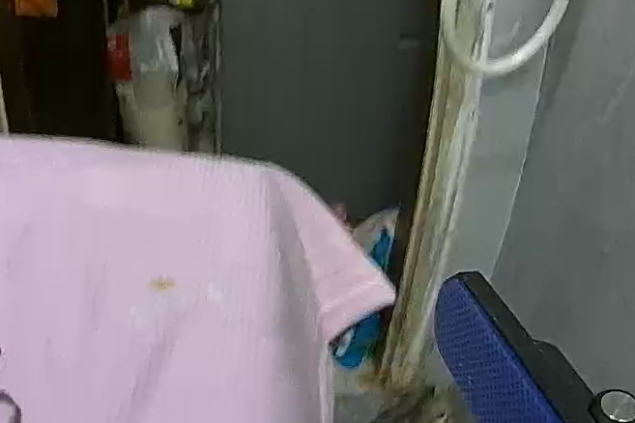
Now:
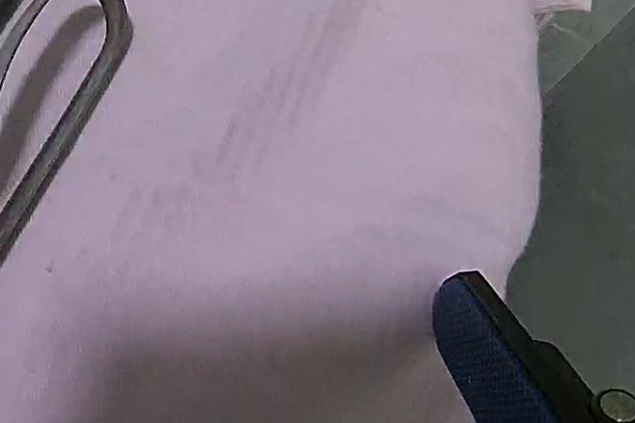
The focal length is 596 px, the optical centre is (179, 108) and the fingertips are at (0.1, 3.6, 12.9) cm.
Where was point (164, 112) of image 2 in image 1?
out of view
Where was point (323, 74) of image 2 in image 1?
[137, 415]
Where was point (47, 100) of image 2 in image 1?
out of view
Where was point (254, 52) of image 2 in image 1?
[89, 416]
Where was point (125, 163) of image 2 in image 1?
out of view
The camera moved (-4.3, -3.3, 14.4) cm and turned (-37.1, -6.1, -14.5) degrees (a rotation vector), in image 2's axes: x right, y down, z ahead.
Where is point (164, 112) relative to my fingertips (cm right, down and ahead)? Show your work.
Same point in image 1: out of view, so can't triangulate
Estimated depth ≈ 14.1 cm
Right of the camera = (x − centre x) × depth ÷ focal length = (164 − 179) × 14.1 ÷ 596 = -0.4 cm
Down from the camera = (y − centre y) × depth ÷ focal length = (112 − 108) × 14.1 ÷ 596 = 0.1 cm
From the fingertips = (right, down, depth) − fingertips = (-0.4, 0.1, 14.1) − (0.1, 3.6, 12.9) = (-0.5, -3.5, 1.2) cm
Between the fingers? no
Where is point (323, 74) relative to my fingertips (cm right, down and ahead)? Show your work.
Same point in image 1: (137, 415)
Lens distortion: too large to triangulate
Estimated depth ≈ 14.9 cm
Right of the camera = (x − centre x) × depth ÷ focal length = (323 − 179) × 14.9 ÷ 596 = 3.6 cm
Down from the camera = (y − centre y) × depth ÷ focal length = (74 − 108) × 14.9 ÷ 596 = -0.9 cm
From the fingertips = (right, down, depth) − fingertips = (3.6, -0.9, 14.9) − (0.1, 3.6, 12.9) = (3.5, -4.5, 2.0) cm
Between the fingers? no
